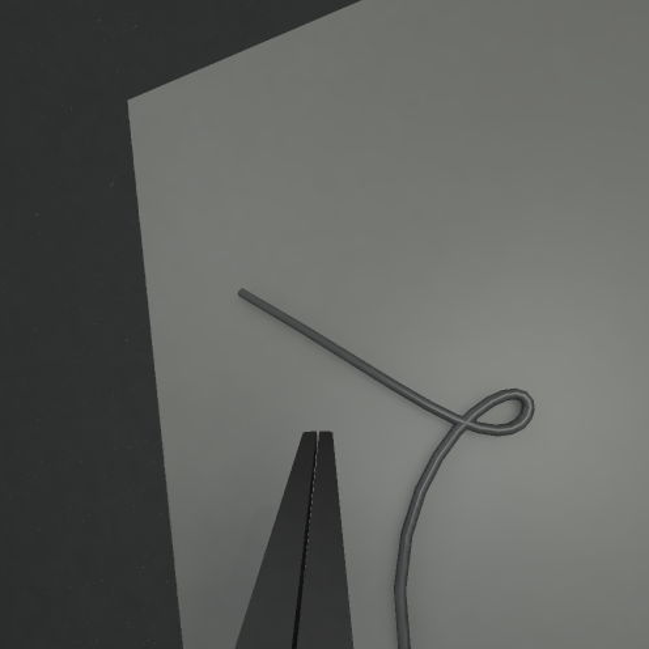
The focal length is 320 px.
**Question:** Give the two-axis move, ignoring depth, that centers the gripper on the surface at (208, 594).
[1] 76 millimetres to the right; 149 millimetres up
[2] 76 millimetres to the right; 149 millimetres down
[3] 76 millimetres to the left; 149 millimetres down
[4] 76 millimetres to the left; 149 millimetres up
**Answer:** 3

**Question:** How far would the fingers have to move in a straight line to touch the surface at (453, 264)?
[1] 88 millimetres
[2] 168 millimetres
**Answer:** 2

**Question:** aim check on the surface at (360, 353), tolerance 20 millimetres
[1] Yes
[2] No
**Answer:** 2

